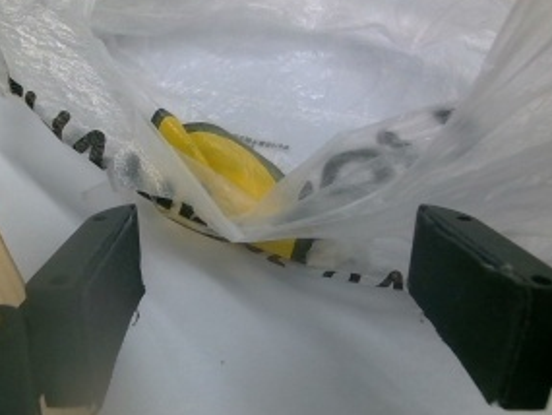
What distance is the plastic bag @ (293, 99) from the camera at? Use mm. 232 mm.
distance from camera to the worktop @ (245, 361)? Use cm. 14.8 cm.
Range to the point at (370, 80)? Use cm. 23.6 cm.
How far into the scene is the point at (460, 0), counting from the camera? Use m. 0.278 m.
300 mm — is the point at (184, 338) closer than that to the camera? Yes.
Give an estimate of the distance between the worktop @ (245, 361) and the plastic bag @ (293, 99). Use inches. 5.6 in.
